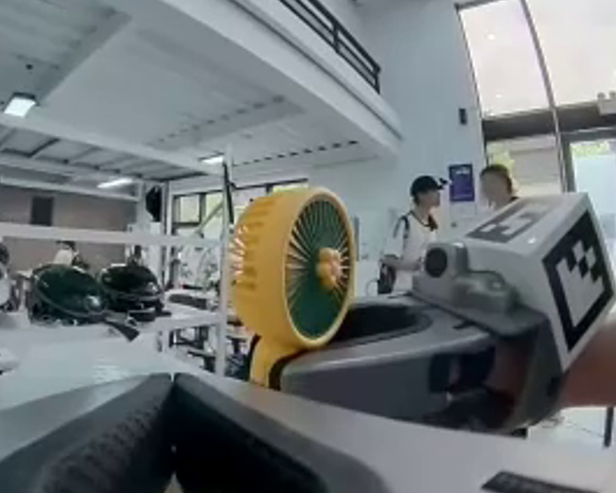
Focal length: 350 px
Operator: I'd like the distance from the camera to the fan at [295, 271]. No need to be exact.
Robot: 0.16 meters or so.
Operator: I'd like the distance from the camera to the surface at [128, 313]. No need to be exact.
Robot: 1.48 meters or so.
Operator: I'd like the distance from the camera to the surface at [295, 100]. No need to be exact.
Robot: 2.80 meters or so.
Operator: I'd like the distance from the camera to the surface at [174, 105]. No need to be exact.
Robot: 3.15 meters or so.
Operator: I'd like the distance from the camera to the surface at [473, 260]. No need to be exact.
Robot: 0.23 meters or so.
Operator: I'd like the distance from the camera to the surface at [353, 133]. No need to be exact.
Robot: 3.70 meters or so.
